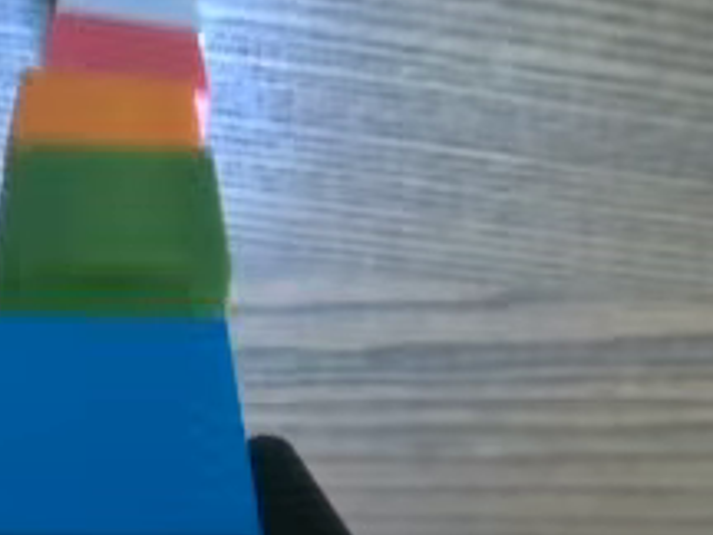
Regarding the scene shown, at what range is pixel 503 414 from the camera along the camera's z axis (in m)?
0.275

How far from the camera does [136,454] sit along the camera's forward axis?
0.269ft

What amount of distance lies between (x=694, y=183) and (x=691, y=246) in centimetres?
1.6

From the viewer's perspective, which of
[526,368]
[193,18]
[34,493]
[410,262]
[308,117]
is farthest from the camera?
[526,368]

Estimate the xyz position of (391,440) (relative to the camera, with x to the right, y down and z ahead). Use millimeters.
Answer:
(7, 41, 274)

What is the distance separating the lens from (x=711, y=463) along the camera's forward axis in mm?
295

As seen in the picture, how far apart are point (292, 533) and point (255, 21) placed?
14.6cm

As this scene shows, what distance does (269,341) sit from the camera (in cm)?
25.1

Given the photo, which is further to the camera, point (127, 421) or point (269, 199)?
point (269, 199)

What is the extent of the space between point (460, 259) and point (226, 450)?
0.168 meters

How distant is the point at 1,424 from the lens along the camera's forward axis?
0.264ft

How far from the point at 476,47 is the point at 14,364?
0.505 ft

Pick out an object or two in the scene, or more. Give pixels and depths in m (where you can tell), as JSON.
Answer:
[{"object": "blue cube", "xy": [84, 500], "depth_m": 0.077}, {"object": "green cube", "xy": [110, 229]}, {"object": "orange cube", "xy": [113, 107], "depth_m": 0.134}]

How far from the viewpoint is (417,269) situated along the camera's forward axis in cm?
24.8

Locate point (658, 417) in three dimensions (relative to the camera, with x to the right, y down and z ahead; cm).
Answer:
(6.8, 3.4, 28.4)

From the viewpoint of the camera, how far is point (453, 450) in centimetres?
27.9

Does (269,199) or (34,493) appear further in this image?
(269,199)

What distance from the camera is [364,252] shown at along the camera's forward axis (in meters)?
0.243
